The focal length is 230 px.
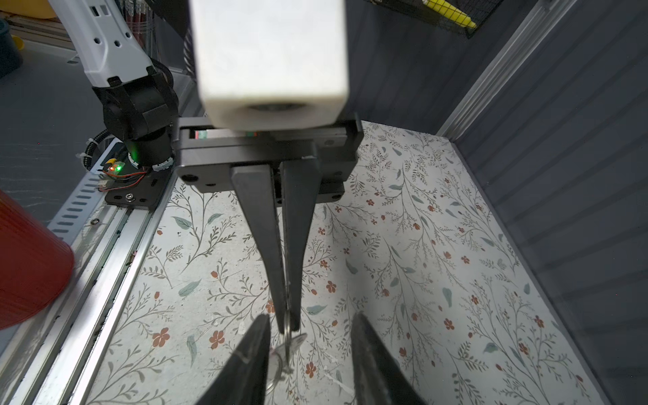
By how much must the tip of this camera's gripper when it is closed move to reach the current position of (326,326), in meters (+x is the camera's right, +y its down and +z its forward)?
(0.021, 0.121, 0.228)

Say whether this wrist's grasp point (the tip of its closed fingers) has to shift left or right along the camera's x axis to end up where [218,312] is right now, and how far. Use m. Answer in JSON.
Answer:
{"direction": "left", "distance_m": 0.122}

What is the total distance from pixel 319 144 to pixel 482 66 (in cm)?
74.7

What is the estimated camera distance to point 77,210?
332mm

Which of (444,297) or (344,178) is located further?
(444,297)

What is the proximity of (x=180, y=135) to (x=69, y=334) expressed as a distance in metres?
0.307

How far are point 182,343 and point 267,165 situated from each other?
277mm

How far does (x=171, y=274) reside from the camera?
313 millimetres

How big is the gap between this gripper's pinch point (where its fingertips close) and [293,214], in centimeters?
4.7

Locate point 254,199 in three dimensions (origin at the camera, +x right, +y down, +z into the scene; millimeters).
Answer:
(-28, 1, 109)

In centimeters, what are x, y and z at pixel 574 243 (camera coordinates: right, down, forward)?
(51.3, 8.6, 44.4)

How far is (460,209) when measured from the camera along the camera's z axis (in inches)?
21.28

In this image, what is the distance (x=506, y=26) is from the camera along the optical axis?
1.821 feet

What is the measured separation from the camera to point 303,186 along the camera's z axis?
114mm

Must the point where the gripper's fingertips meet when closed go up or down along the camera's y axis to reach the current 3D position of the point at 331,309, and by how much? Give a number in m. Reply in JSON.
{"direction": "down", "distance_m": 0.106}

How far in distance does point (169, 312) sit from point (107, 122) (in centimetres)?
26.1

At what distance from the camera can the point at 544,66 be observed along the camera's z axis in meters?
0.528

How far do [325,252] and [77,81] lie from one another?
615 mm

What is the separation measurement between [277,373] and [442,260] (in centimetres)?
46.3

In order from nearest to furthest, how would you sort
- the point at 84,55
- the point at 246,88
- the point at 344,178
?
the point at 246,88
the point at 344,178
the point at 84,55

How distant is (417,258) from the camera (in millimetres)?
428

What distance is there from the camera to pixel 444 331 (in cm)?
35.9

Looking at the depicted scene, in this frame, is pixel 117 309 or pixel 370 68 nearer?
pixel 117 309

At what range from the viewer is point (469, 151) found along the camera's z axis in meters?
0.701

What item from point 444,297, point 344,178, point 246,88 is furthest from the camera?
point 444,297

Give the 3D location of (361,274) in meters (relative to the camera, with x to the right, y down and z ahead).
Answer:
(0.084, 0.122, 0.381)
